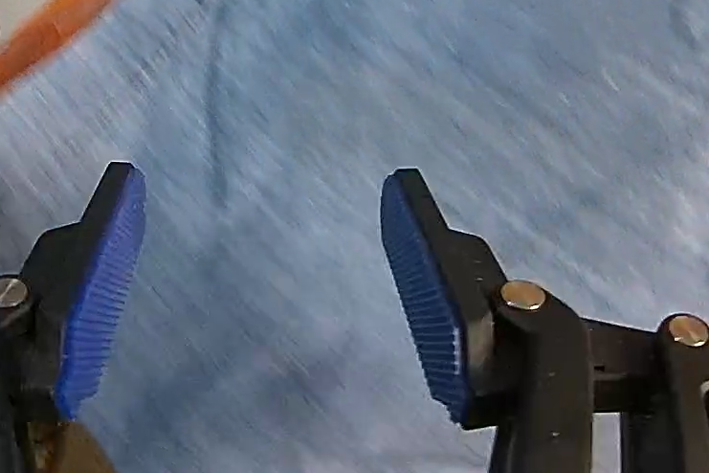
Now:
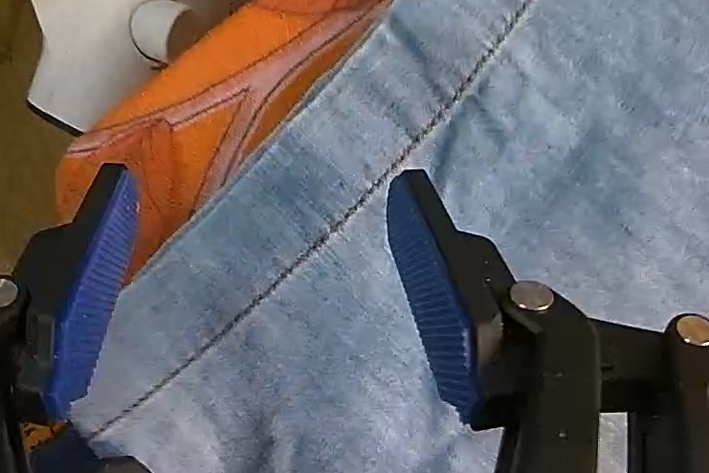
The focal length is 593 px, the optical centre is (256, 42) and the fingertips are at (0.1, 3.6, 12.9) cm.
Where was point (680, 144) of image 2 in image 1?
out of view
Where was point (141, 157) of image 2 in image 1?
[37, 50]
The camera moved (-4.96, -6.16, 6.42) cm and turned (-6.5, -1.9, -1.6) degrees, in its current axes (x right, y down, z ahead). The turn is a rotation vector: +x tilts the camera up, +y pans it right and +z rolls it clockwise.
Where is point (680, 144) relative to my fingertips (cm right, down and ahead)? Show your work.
Match in image 1: out of view, so can't triangulate
Depth by eye ~ 11.4 cm
Right of the camera ~ 10.2 cm
Down from the camera ~ 2.4 cm
From the fingertips = (right, down, depth) - fingertips = (10.2, 2.4, 11.4) - (0.1, 3.6, 12.9) = (10.1, -1.2, -1.5) cm
Between the fingers? no
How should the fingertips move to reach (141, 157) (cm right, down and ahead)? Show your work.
Match in image 1: (37, 50)
Lens distortion: small
Corrected for the turn = (37, 50) rotated by (6.5, 1.9, 1.6) degrees = (59, -23)
Shift in y = -23 - 157 = -180 px
Pixels from centre = -23 - 42 = -65 px
Depth = (focal length * move down - pixels from centre * move ahead) / shift = (593 * (-6.16) - (-65) * 6.42) / (-180) = (-3652.88 - (-417.3)) / (-180) = -3235.58 / (-180) = 18.0 cm
Right of the camera ~ -3.6 cm
Down from the camera ~ 3.6 cm
From the fingertips = (right, down, depth) - fingertips = (-3.6, 3.6, 18.0) - (0.1, 3.6, 12.9) = (-3.7, 0.0, 5.1) cm
Between the fingers? no
